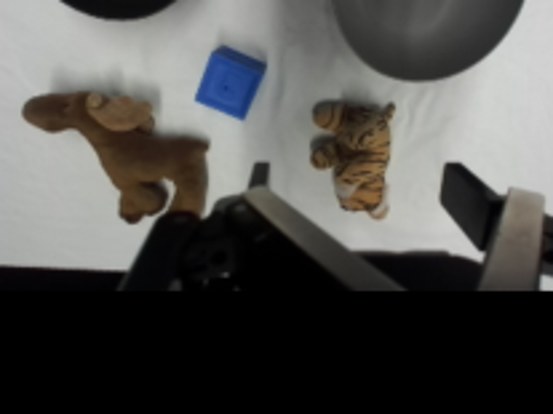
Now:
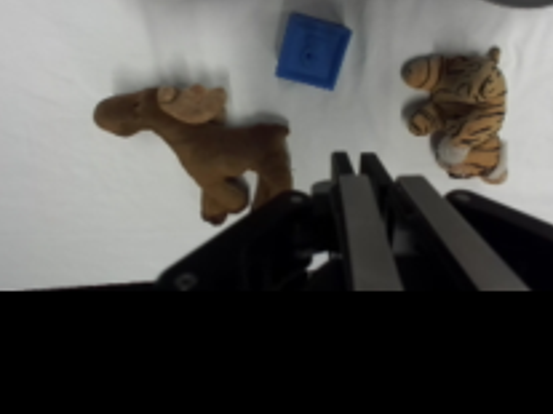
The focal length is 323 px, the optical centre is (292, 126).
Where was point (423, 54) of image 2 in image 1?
[332, 100]
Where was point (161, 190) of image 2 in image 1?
[84, 185]
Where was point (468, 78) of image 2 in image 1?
[353, 129]
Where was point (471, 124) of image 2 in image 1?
[353, 166]
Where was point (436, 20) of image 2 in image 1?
[345, 73]
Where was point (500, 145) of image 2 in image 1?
[384, 186]
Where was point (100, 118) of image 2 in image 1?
[28, 113]
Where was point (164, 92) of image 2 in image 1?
[92, 99]
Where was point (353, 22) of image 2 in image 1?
[275, 64]
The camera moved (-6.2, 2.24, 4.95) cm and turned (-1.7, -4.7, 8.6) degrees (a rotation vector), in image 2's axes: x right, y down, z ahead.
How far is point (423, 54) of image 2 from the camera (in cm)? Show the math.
Match in image 1: (332, 100)
Lens distortion: small
Without the rotation = (332, 100) rotated by (1.7, 4.7, -8.6) degrees = (354, 82)
Disparity in x = 354 - 423 = -69 px
Pixels from centre = 354 - 292 = 62 px
Depth = (focal length * move right - pixels from centre * move ahead) / disparity = (323 * (-6.2) - 62 * 4.95) / (-69) = (-2002.6 - 306.9) / (-69) = -2309.5 / (-69) = 33.5 cm
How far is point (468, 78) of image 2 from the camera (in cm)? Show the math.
Match in image 1: (353, 129)
Lens distortion: small
Without the rotation = (353, 129) rotated by (1.7, 4.7, -8.6) degrees = (380, 108)
Disparity in x = 380 - 468 = -88 px
Pixels from centre = 380 - 292 = 88 px
Depth = (focal length * move right - pixels from centre * move ahead) / disparity = (323 * (-6.2) - 88 * 4.95) / (-88) = (-2002.6 - 435.6) / (-88) = -2438.2 / (-88) = 27.7 cm
